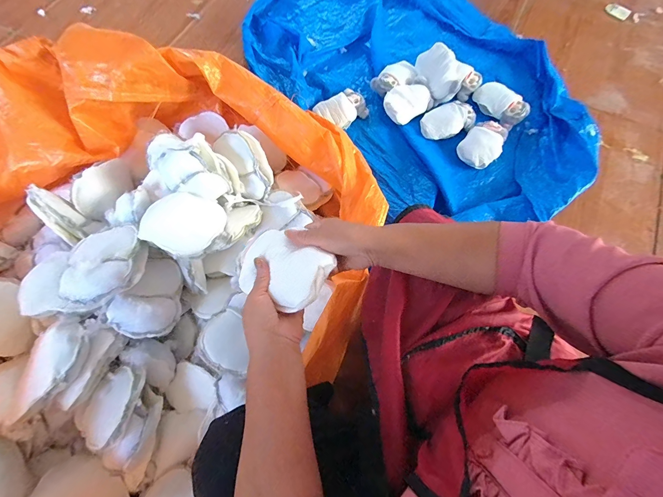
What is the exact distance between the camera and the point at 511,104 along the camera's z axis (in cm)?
95.0

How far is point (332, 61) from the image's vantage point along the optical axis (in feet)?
3.441

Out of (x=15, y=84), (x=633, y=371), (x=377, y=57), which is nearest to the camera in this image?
(x=633, y=371)

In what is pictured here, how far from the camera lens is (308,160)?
0.742 metres

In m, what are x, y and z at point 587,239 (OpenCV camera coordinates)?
(0.271, -0.010, 0.299)

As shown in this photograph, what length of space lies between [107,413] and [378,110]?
109.6cm

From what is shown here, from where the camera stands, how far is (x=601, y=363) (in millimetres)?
218

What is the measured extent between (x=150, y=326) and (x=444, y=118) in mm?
989

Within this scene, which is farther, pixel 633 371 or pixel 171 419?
pixel 171 419

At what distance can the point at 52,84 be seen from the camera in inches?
25.98

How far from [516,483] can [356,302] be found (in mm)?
427

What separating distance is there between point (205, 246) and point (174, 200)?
13.9 cm

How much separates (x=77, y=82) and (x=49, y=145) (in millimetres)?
160

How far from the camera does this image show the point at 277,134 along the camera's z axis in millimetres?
711

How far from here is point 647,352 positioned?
203 mm

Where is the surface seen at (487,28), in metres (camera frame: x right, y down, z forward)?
(0.593, -0.835, 1.076)

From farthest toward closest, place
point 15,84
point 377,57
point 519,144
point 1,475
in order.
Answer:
1. point 377,57
2. point 519,144
3. point 15,84
4. point 1,475

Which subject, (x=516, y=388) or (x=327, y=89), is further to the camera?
(x=327, y=89)

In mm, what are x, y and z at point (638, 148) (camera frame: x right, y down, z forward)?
(1015, -332, 935)

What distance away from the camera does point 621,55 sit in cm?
106.0

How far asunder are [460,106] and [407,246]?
2.622 feet

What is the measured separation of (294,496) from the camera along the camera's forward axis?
0.898 ft

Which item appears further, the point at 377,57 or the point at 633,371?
the point at 377,57
